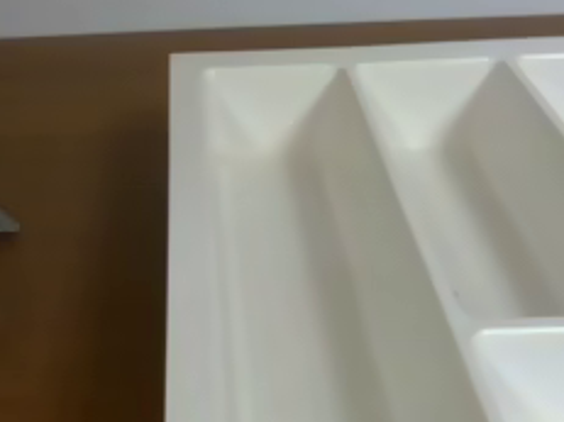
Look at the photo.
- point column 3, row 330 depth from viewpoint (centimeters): 31.8
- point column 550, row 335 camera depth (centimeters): 26.1
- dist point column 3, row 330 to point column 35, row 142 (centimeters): 15.9
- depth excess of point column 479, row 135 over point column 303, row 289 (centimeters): 7.7
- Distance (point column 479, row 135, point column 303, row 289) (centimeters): 14.0
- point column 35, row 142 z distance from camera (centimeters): 44.7
